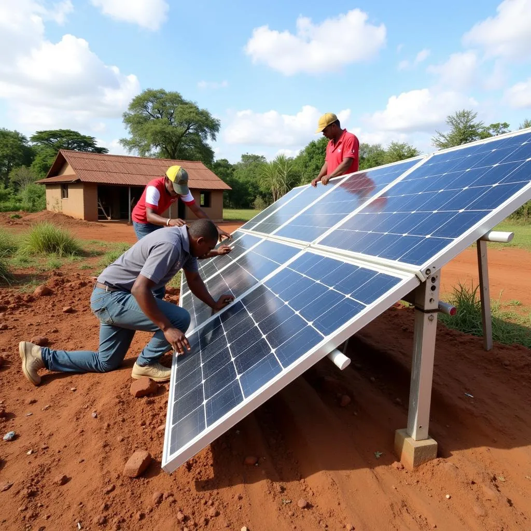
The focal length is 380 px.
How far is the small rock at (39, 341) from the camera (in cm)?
505.5
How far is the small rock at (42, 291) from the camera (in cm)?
747.9
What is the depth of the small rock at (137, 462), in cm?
273.8
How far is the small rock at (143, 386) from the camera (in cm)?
379.7
